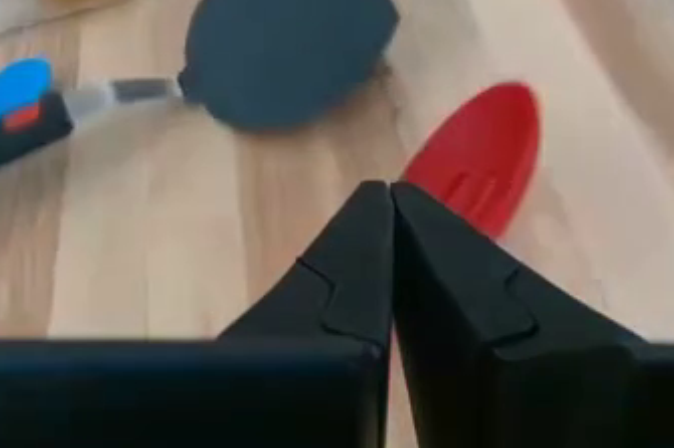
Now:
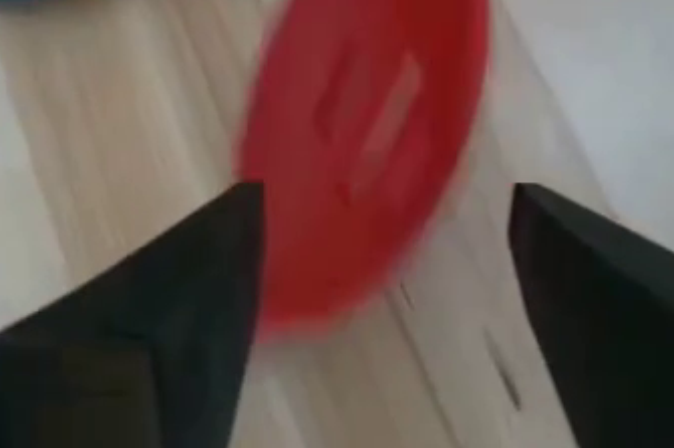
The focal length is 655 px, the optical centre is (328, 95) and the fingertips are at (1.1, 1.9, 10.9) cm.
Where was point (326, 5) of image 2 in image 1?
[452, 144]
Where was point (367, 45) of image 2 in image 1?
[470, 174]
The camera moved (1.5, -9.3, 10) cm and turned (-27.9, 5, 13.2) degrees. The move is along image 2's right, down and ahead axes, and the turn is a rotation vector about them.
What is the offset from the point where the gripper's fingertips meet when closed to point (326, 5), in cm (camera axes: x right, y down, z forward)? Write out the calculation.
Match in image 1: (452, 144)
Lens distortion: small
With the camera's turn undone = (452, 144) rotated by (27.9, -5, -13.2) degrees = (371, -214)
Shift in y = -214 - 5 = -219 px
Pixels from centre = -214 - 95 = -309 px
Depth = (focal length * move down - pixels from centre * move ahead) / shift = (655 * (-9.3) - (-309) * 10) / (-219) = (-6091.5 - (-3090)) / (-219) = -3001.5 / (-219) = 13.7 cm
Right of the camera = (x - centre x) * depth / focal length = (326 - 328) * 13.7 / 655 = 0.0 cm
Down from the camera = (y - centre y) * depth / focal length = (5 - 95) * 13.7 / 655 = -1.9 cm
Offset = (right, down, depth) - fingertips = (0.0, -1.9, 13.7) - (1.1, 1.9, 10.9) = (-1.1, -3.8, 2.8) cm
Is that point where the fingertips would close? no
